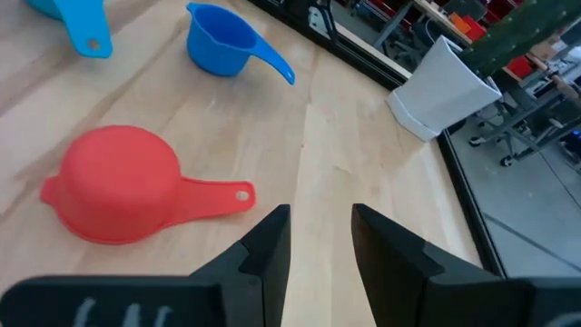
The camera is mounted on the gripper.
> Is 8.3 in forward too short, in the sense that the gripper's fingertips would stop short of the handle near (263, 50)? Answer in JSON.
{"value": true}
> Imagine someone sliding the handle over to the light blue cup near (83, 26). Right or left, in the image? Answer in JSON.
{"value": "left"}
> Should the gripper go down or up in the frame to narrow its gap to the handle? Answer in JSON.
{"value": "up"}
